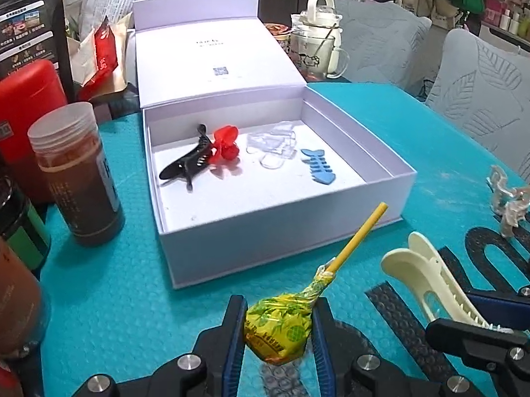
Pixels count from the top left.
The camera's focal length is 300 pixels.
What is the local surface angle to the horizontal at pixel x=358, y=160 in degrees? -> 84°
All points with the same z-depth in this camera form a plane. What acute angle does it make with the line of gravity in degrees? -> 41°
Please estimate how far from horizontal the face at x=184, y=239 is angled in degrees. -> 86°
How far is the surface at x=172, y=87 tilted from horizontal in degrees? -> 20°
